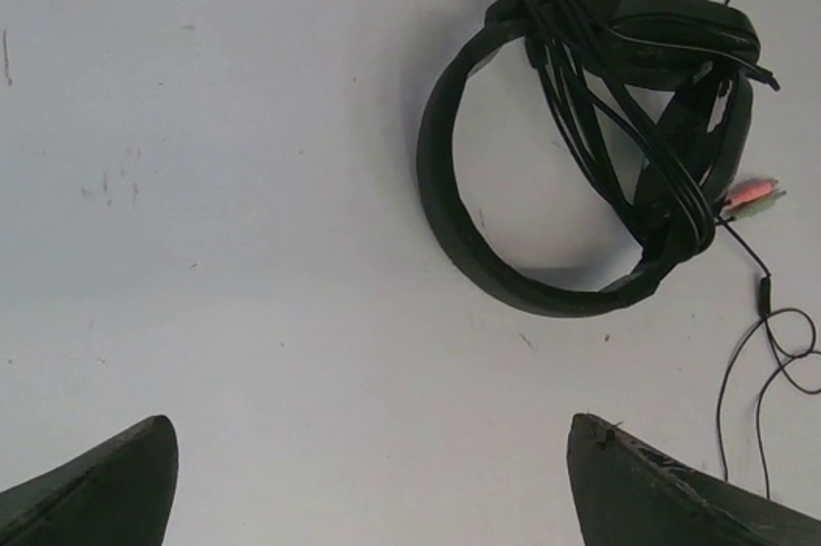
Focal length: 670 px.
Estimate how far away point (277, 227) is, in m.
0.33
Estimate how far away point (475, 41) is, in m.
0.32
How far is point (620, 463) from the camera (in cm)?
11.8
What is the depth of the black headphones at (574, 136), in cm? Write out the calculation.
Physical size: about 15.4 cm
Edges: (439, 79), (722, 199)
Size in the image = sqrt((722 - 439)^2 + (199 - 79)^2) = 307 px
Depth = focal length * physical size / size in the image = 670 * 15.4 / 307 = 33.6 cm
